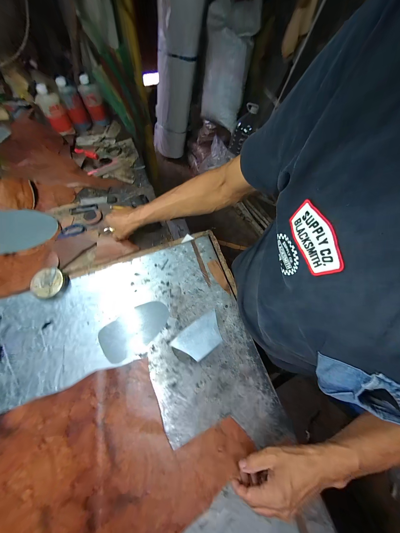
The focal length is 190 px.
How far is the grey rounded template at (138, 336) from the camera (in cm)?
44.8
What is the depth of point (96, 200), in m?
0.612
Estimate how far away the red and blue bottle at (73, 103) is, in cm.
72.4
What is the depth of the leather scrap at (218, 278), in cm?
49.2
